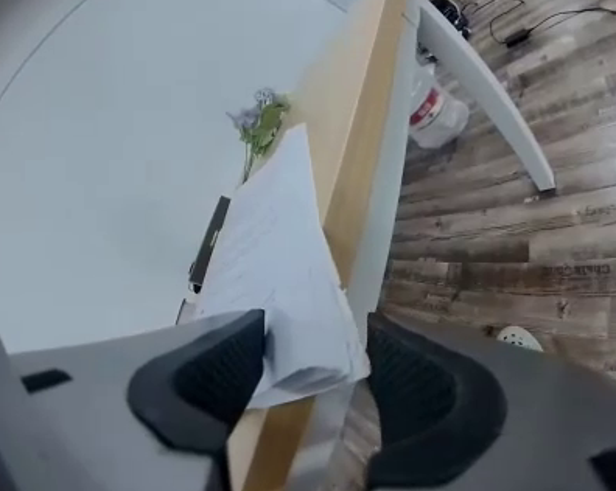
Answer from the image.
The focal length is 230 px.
distance camera the point at [409, 198]
No need to be exact. Don't use digits. One hundred nine centimetres.
Please determine whether the point at [218, 25] is closer to the camera than the point at [263, 353]. No.
From this vantage point, how far off is the point at [299, 317]? No need to be exact. Don't use digits. Eleven centimetres.
Camera-to-point at [173, 11] range? No need to be exact. Don't use digits. Eighty-six centimetres.
